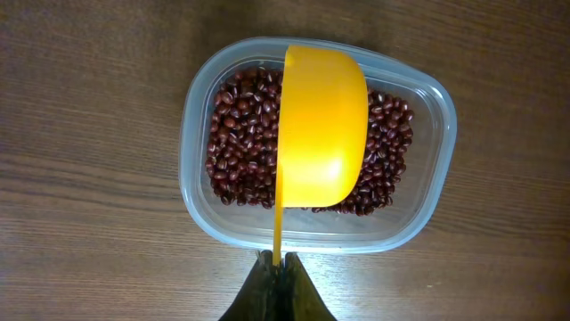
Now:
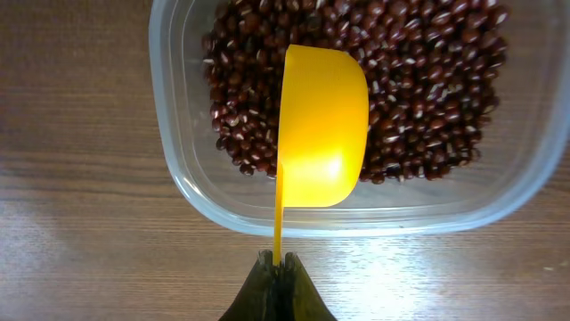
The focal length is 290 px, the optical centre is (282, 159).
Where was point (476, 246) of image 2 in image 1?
[384, 267]
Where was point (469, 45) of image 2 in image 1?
[392, 129]
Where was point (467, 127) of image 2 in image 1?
[386, 182]
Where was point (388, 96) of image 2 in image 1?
hidden
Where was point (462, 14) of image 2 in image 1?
[389, 110]
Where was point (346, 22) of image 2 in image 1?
hidden
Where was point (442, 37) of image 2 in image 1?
[376, 121]
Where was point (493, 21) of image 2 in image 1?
[406, 118]
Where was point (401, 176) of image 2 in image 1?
[338, 211]
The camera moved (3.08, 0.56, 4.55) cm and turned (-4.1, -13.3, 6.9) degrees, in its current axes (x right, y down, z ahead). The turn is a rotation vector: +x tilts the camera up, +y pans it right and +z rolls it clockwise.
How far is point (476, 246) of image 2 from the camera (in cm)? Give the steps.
In image 1: (384, 267)
Lens distortion: small
Corrected for the turn = (384, 267) rotated by (4.1, 13.3, -6.9) degrees = (477, 237)
Shift in y = 237 - 246 = -9 px, too small to triangulate
Depth by eye ≈ 21.5 cm
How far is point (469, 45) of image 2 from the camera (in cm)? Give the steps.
In image 1: (392, 129)
Lens distortion: small
Corrected for the turn = (392, 129) rotated by (4.1, 13.3, -6.9) degrees = (473, 83)
Shift in y = 83 - 45 = 38 px
Pixels from centre = 83 - 159 = -76 px
Depth = (focal length * move down - pixels from centre * move ahead) / shift = (290 * 0.56 - (-76) * 4.55) / 38 = (162.4 - (-345.8)) / 38 = 508.2 / 38 = 13.4 cm
